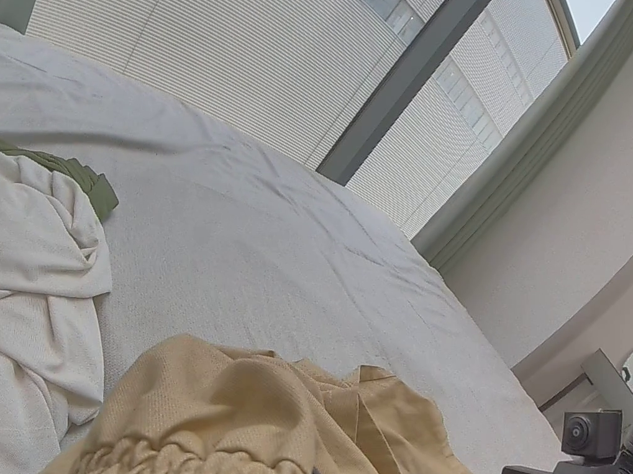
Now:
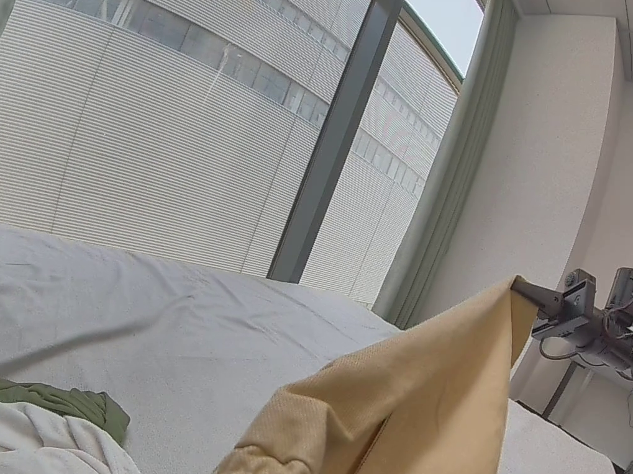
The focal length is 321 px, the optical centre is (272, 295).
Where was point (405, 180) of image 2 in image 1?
[485, 125]
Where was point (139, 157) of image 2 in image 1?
[213, 13]
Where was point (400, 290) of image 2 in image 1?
[445, 232]
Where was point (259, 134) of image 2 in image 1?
[345, 24]
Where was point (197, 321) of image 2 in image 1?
[225, 169]
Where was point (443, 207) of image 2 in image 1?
[515, 168]
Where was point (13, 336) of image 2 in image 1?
[36, 120]
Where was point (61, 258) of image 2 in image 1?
[109, 85]
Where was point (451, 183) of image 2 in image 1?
[531, 146]
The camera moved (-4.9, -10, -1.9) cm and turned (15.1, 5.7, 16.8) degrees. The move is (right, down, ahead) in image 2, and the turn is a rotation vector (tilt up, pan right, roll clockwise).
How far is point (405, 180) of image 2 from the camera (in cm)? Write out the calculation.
In image 1: (485, 125)
Lens distortion: too large to triangulate
Depth by eye ≈ 179.5 cm
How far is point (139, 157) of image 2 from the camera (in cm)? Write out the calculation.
In image 1: (213, 13)
Lens distortion: too large to triangulate
Depth by eye ≈ 106.8 cm
